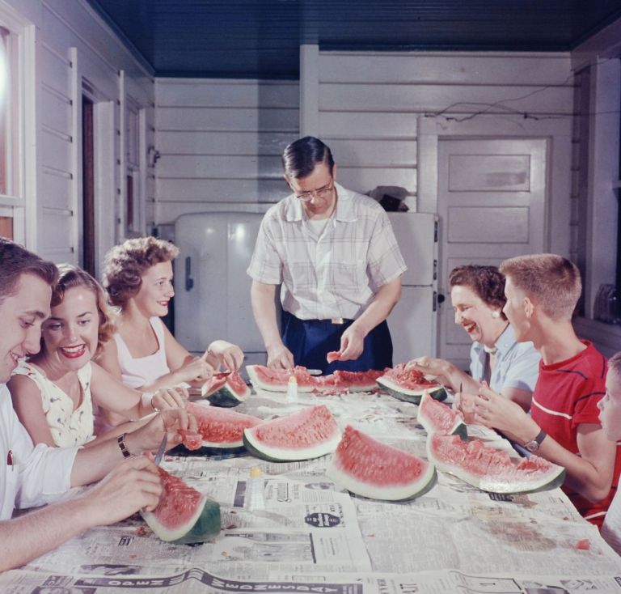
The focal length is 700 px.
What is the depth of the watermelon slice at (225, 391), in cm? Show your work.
Edge pixels: (201, 390), (249, 390)
Physical size: about 22.7 cm
Size in pixels = 249 - 201 = 48 px
Depth = focal length * physical size / size in pixels = 700 * 22.7 / 48 = 331.0 cm
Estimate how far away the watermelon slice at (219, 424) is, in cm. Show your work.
Edge pixels: (186, 409), (261, 422)
Physical size: about 27.5 cm
Size in pixels = sqrt((261 - 186)^2 + (422 - 409)^2) = 76 px
Depth = focal length * physical size / size in pixels = 700 * 27.5 / 76 = 253.3 cm
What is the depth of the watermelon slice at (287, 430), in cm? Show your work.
Edge pixels: (249, 452), (339, 423)
Physical size: about 33.1 cm
Size in pixels = sqrt((339 - 249)^2 + (452 - 423)^2) = 95 px
Depth = focal length * physical size / size in pixels = 700 * 33.1 / 95 = 243.9 cm
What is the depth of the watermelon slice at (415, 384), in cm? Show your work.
Edge pixels: (384, 372), (444, 400)
Physical size: about 31.5 cm
Size in pixels = sqrt((444 - 384)^2 + (400 - 372)^2) = 66 px
Depth = focal length * physical size / size in pixels = 700 * 31.5 / 66 = 334.1 cm
